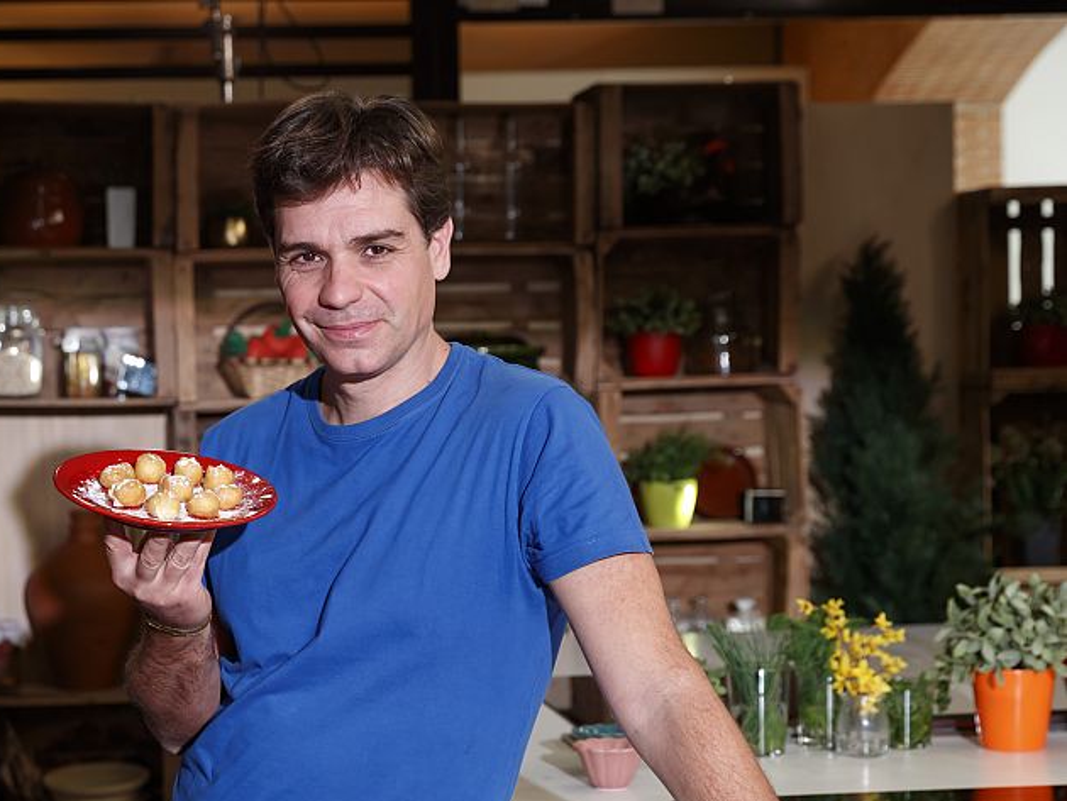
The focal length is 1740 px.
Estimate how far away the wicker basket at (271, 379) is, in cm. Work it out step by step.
Endpoints: (219, 370), (311, 371)
Physical span ~ 26.0 cm
Span in the image = sqrt((311 - 219)**2 + (371 - 370)**2) = 92 px
Distance from the camera = focal length * physical span / span in the image = 1740 * 26.0 / 92 = 491.7 cm
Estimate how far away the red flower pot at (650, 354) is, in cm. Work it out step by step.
Endpoints: (625, 354), (682, 354)
Physical span ~ 17.2 cm
Span in the image = 682 - 625 = 57 px
Distance from the camera = focal length * physical span / span in the image = 1740 * 17.2 / 57 = 525.1 cm
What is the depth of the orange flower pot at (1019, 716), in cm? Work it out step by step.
Endpoints: (974, 703), (1053, 703)
Physical span ~ 11.6 cm
Span in the image = 1053 - 974 = 79 px
Distance from the camera = focal length * physical span / span in the image = 1740 * 11.6 / 79 = 255.5 cm
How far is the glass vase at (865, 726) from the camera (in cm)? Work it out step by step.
Endpoints: (862, 696), (862, 757)
Physical span ~ 8.9 cm
Span in the image = 757 - 696 = 61 px
Distance from the camera = focal length * physical span / span in the image = 1740 * 8.9 / 61 = 253.9 cm
